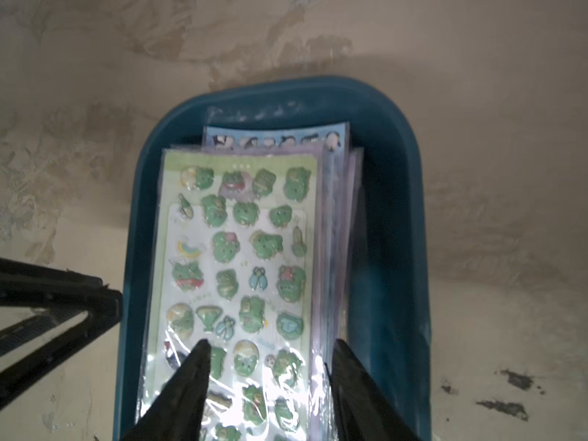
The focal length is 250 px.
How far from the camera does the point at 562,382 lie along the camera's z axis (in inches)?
6.25

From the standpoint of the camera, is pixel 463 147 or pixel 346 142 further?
pixel 463 147

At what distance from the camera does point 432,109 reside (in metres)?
0.19

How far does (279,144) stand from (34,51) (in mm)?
379

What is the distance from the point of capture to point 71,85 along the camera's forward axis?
0.26m

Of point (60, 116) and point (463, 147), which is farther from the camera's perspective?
point (60, 116)

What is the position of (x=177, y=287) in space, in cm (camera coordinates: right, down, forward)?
(-7.6, 4.1, 15.4)

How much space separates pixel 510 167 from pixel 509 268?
0.198 ft

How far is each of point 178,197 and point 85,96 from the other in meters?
0.22

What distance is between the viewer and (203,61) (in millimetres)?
230

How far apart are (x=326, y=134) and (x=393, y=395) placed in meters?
0.15

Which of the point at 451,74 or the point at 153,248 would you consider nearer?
the point at 153,248

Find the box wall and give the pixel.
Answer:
(392, 228)

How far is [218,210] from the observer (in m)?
0.15

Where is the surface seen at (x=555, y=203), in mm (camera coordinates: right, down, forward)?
(159, -10, 168)

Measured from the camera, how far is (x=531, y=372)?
0.16 m

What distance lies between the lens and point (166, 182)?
0.16 meters

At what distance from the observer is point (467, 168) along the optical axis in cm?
17.8
